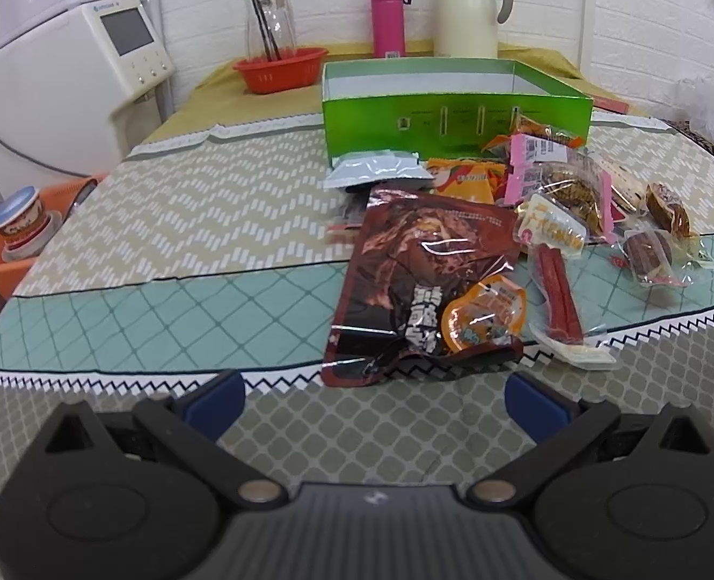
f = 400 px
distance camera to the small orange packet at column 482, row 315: 7.3 inches.
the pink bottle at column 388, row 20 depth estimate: 25.0 inches.
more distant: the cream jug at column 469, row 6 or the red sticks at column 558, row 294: The cream jug.
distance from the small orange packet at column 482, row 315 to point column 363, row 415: 2.9 inches.
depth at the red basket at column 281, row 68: 23.8 inches.
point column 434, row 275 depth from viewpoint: 8.7 inches.
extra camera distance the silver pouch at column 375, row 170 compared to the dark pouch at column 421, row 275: 2.3 inches.
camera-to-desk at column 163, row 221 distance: 12.7 inches.
